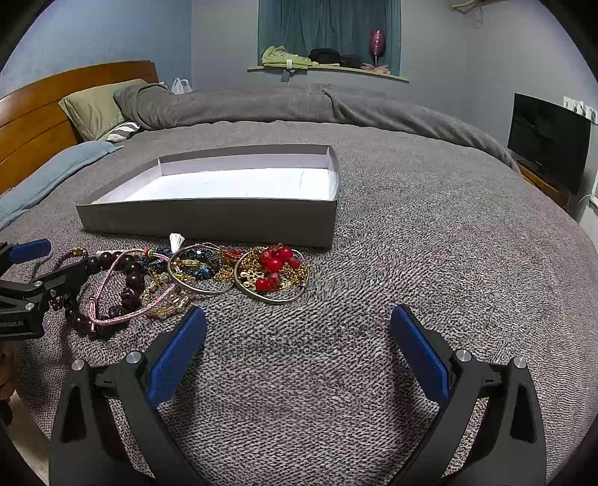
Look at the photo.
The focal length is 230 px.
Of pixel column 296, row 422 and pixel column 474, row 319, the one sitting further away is pixel column 474, row 319.
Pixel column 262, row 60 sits 1.704 m from the camera.
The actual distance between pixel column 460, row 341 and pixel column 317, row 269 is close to 0.102 m.
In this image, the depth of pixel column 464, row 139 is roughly 0.598 m.
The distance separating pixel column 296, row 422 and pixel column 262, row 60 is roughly 2.517 m.
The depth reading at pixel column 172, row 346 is 0.072 m.
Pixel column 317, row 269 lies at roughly 0.145 m from the camera.
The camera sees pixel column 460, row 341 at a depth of 0.101 m.
